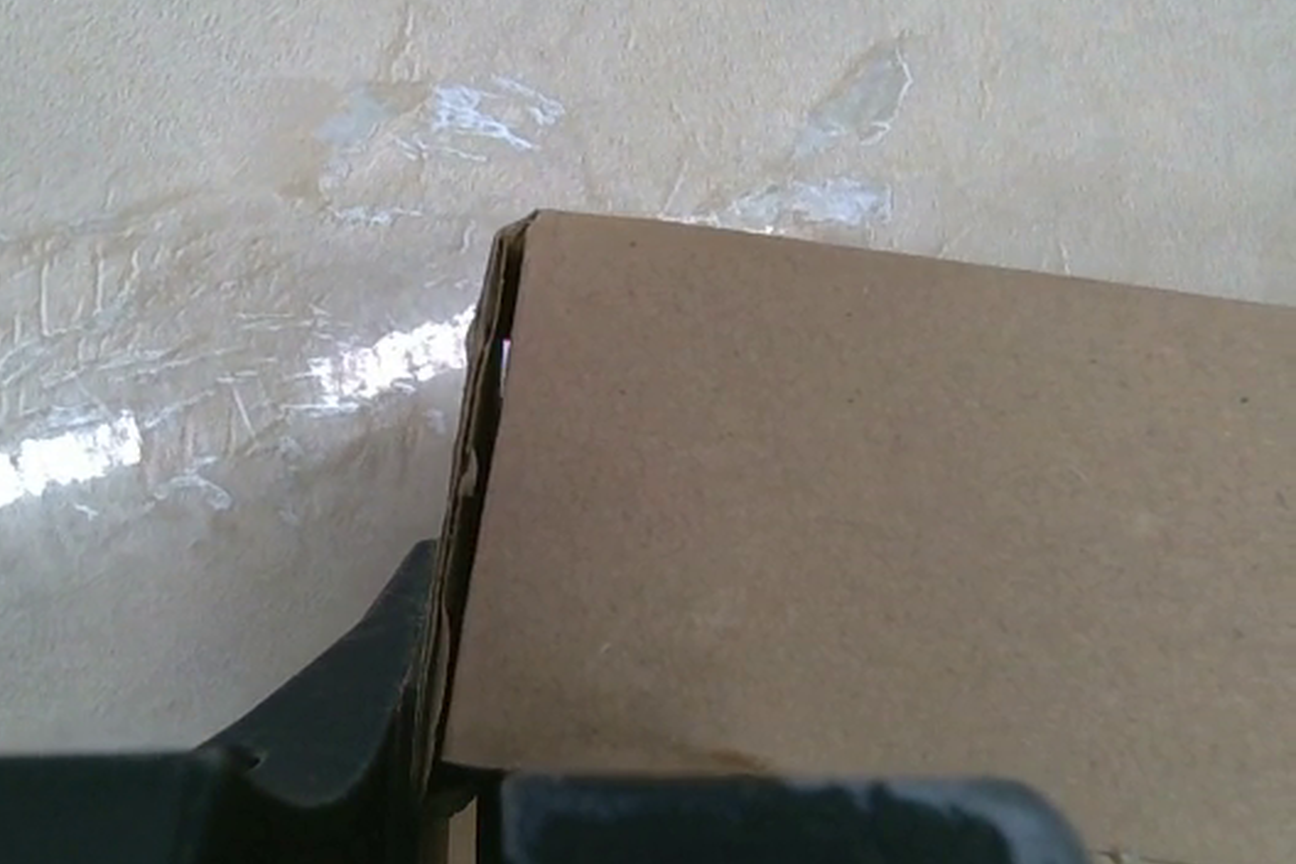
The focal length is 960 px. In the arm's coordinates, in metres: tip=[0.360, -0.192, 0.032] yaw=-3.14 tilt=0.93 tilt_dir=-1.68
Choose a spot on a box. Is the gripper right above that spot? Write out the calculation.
Box: at (808, 506)
Going straight down, the gripper lands at: (473, 573)
Offset right in the picture: about 0.018 m
Offset up in the picture: about 0.011 m
Picture right, in the arm's axes = (cos(yaw), sin(yaw)) = (cos(-3.14), sin(-3.14)) = (-1.000, -0.002)
Picture up, in the arm's axes = (-sin(yaw), cos(yaw)) = (0.002, -1.000)
Move = offset right * picture right + offset up * picture up = 0.018 * (-1.000, -0.002) + 0.011 * (0.002, -1.000) = (-0.018, -0.011) m
New position = tip + move = (0.360, -0.192) + (-0.018, -0.011) = (0.342, -0.203) m
Distance to move = sqrt((-0.018)^2 + (-0.011)^2) = 0.021 m
Lined up (within 0.02 m)? 0.021 >= 0.02, so no
